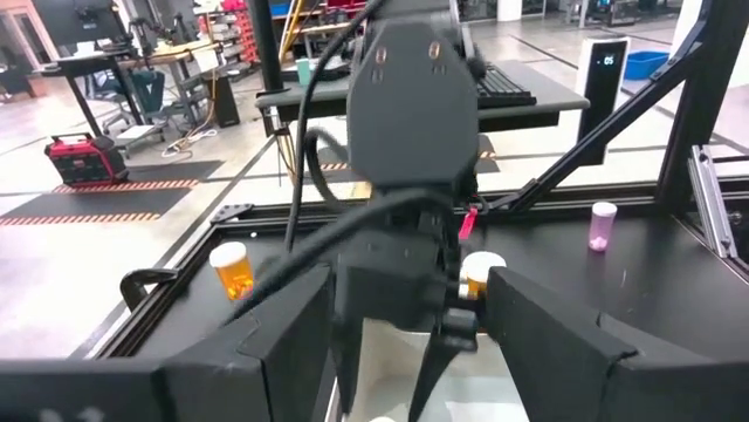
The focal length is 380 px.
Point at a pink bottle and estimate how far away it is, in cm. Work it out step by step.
Location: (604, 209)
Edges: (598, 251), (605, 201)
Size in pixels = √((605 - 598)² + (251 - 201)²) = 50 px
True size ≈ 6.7 cm
Depth = focal length × true size / size in pixels = 380 × 6.7 / 50 = 50.9 cm
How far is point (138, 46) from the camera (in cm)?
374.0
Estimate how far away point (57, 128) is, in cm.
411.9
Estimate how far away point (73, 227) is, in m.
2.60
